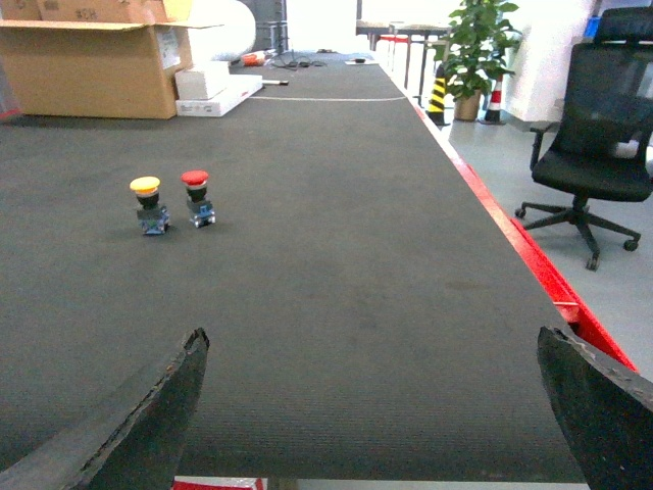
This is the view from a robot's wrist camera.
**Question:** Which is at a greater distance from the camera, the surface at (x=259, y=370) or the surface at (x=382, y=172)?
(A) the surface at (x=382, y=172) (B) the surface at (x=259, y=370)
**Answer:** A

**Question:** Not the pixel distance, the real one: how far is the surface at (x=259, y=370) from the surface at (x=185, y=256)?
(A) 11.9 centimetres (B) 23.3 centimetres
**Answer:** B

**Question:** camera to the surface at (x=188, y=160) distance pls
(A) 53.6 centimetres (B) 89.9 centimetres
**Answer:** B

**Question:** What distance separates the surface at (x=317, y=276) from the camera?
(A) 51.3 centimetres (B) 32.7 centimetres (C) 80.5 centimetres (D) 126.2 centimetres
**Answer:** A

